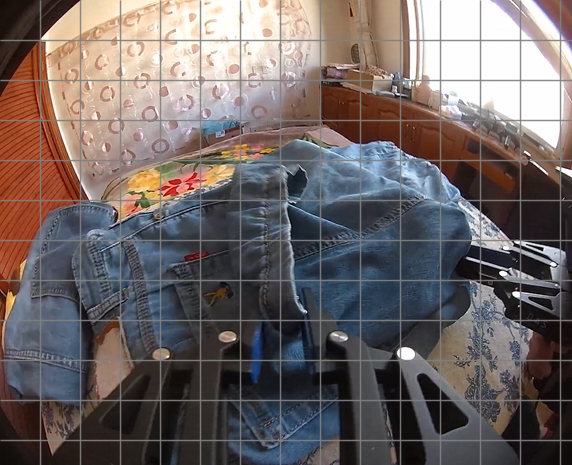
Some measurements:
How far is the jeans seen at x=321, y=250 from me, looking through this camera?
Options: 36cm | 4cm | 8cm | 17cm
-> 17cm
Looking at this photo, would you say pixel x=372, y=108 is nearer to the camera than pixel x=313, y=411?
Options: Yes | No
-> No
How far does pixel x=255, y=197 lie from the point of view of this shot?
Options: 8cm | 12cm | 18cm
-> 18cm
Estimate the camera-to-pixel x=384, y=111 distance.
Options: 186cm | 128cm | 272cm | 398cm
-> 128cm
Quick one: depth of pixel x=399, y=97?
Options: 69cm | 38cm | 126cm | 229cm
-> 126cm
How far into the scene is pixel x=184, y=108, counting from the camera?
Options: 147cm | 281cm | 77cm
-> 147cm
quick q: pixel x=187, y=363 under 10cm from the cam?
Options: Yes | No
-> Yes
